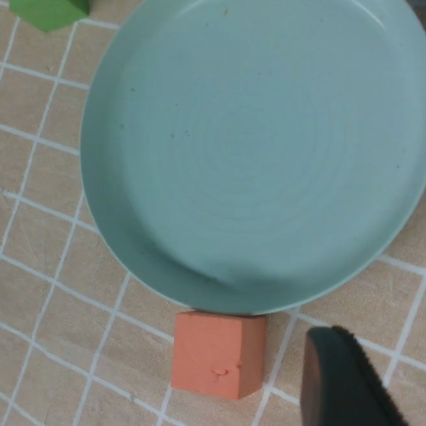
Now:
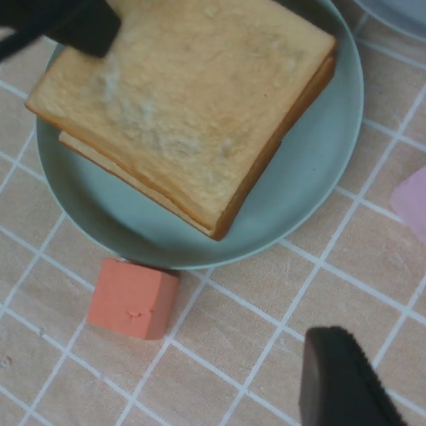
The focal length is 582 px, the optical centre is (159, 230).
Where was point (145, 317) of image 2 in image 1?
[233, 374]
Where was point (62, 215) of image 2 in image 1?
[127, 269]
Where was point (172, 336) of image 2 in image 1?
[272, 383]
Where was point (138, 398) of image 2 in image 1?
out of view
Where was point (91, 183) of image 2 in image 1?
[152, 228]
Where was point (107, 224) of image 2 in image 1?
[176, 270]
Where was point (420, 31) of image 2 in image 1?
out of view
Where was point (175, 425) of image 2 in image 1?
out of view
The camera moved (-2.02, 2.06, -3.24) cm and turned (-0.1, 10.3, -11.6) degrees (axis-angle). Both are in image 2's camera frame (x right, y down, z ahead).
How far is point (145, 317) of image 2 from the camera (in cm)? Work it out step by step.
Match in image 1: (233, 374)
Lens distortion: small
Without the rotation = (233, 374) rotated by (0.1, -10.3, 11.6) degrees = (98, 374)
Parallax in y = 374 - 317 = 57 px
Pixels from centre = 374 - 230 = 144 px
Depth = (focal length × move down - pixels from centre × move ahead) / parallax = (582 × 2.06 - 144 × (-3.24)) / 57 = (1198.92 - (-466.56)) / 57 = 1665.48 / 57 = 29.2 cm
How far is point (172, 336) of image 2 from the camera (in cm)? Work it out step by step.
Match in image 1: (272, 383)
Lens distortion: small
Without the rotation = (272, 383) rotated by (0.1, -10.3, 11.6) degrees = (134, 389)
Parallax in y = 389 - 336 = 53 px
Pixels from centre = 389 - 230 = 159 px
Depth = (focal length × move down - pixels from centre × move ahead) / parallax = (582 × 2.06 - 159 × (-3.24)) / 53 = (1198.92 - (-515.16)) / 53 = 1714.08 / 53 = 32.3 cm
